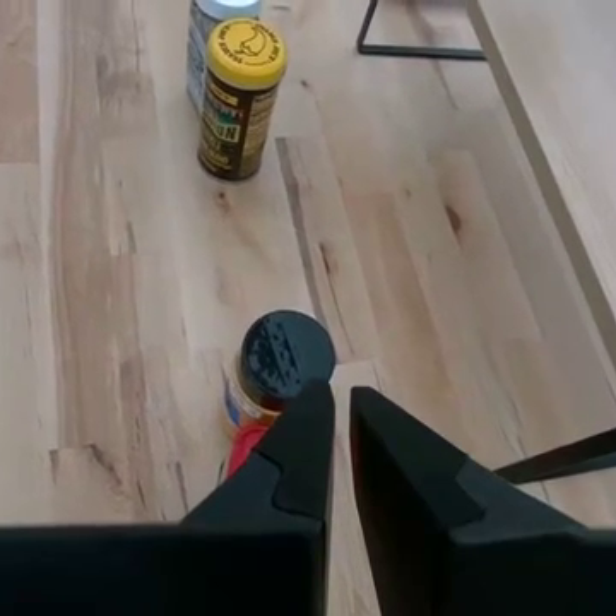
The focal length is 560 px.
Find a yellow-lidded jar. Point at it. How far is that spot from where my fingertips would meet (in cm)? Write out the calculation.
Where the fingertips would meet: pixel (343, 407), depth ≈ 10.9 cm
Yellow-lidded jar: pixel (247, 53), depth ≈ 33.4 cm
Forward = object depth - fingertip depth = 33.4 - 10.9 = 22.5 cm
Right of the fingertips ≈ -3.6 cm
Down from the fingertips ≈ -17.5 cm
Straight-line distance = sqrt(forward^2 + right^2 + down^2) = sqrt(22.5^2 + (-3.6)^2 + (-17.5)^2) = 28.7 cm
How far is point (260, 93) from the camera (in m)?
0.35
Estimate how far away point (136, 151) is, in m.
0.42
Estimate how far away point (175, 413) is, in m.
0.35
